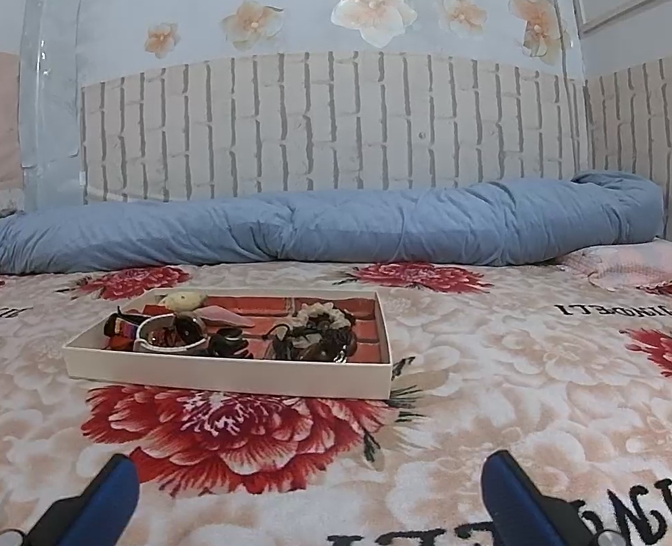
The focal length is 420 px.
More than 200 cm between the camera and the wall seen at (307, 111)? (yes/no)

No

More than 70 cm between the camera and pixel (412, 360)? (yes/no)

No

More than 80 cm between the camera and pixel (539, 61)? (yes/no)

Yes

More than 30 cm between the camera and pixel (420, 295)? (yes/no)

Yes

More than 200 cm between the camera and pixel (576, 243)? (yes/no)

No

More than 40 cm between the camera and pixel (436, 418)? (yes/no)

No

